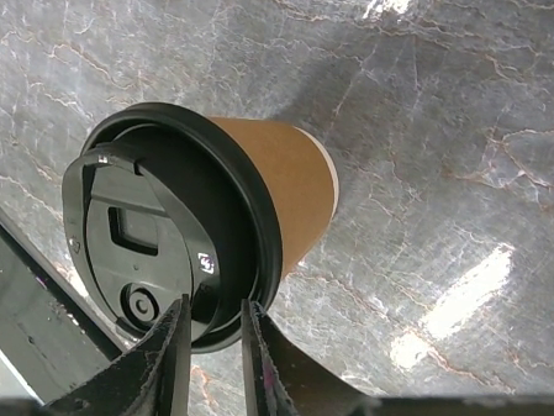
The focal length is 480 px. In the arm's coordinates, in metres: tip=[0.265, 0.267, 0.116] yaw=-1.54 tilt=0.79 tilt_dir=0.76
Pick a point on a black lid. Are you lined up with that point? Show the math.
Black lid: at (170, 216)
Where the gripper would land if it went straight down: (216, 310)
Gap right in the image ≈ -0.010 m
Gap up in the image ≈ 0.030 m
Image right, in the arm's axes = (cos(yaw), sin(yaw)) = (cos(-1.54), sin(-1.54)) = (0.031, -1.000)
Image up, in the arm's axes = (-sin(yaw), cos(yaw)) = (1.000, 0.031)
Move = gap right * image right + gap up * image up = -0.010 * (0.031, -1.000) + 0.030 * (1.000, 0.031) = (0.030, 0.011) m
New position = tip + move = (0.265, 0.267) + (0.030, 0.011) = (0.295, 0.278) m
Length of the move = sqrt(0.030^2 + 0.011^2) = 0.032 m
Lined up (within 0.02 m)? 0.032 >= 0.02, so no
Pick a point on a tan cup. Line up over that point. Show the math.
Tan cup: at (291, 161)
Where the gripper would land if it went straight down: (216, 310)
Gap right in the image ≈ 0.000 m
Gap up in the image ≈ 0.040 m
Image right, in the arm's axes = (cos(yaw), sin(yaw)) = (cos(-1.54), sin(-1.54)) = (0.031, -1.000)
Image up, in the arm's axes = (-sin(yaw), cos(yaw)) = (1.000, 0.031)
Move = gap right * image right + gap up * image up = 0.000 * (0.031, -1.000) + 0.040 * (1.000, 0.031) = (0.040, 0.001) m
New position = tip + move = (0.265, 0.267) + (0.040, 0.001) = (0.305, 0.268) m
Length of the move = sqrt(0.040^2 + 0.001^2) = 0.040 m
Lined up to begin with (within 0.02 m)? 0.040 >= 0.02, so no
